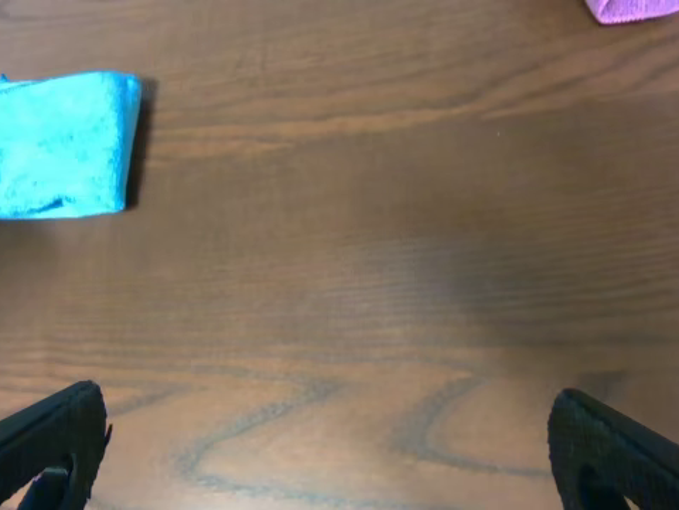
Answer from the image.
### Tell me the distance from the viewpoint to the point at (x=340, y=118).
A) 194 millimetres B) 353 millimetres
B) 353 millimetres

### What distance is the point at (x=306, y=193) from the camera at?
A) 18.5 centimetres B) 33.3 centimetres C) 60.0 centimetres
B) 33.3 centimetres

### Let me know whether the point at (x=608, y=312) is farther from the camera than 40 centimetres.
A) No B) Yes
A) No

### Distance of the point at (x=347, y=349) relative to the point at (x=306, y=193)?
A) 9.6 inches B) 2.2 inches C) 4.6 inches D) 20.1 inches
C) 4.6 inches

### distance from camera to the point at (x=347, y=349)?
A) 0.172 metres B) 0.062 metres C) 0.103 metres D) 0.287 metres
D) 0.287 metres

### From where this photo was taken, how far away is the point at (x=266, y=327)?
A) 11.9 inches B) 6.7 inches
A) 11.9 inches

